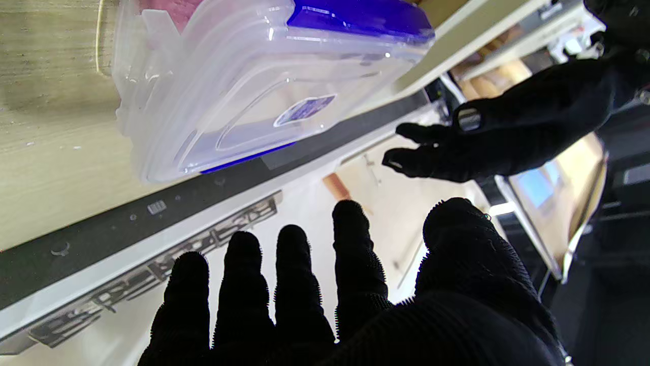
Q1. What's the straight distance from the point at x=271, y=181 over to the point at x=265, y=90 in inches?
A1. I get 19 inches.

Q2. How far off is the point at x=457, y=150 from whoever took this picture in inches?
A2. 9 inches from the camera.

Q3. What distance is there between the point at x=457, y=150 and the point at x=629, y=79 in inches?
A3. roughly 5 inches

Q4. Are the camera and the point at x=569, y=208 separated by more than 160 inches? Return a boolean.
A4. false

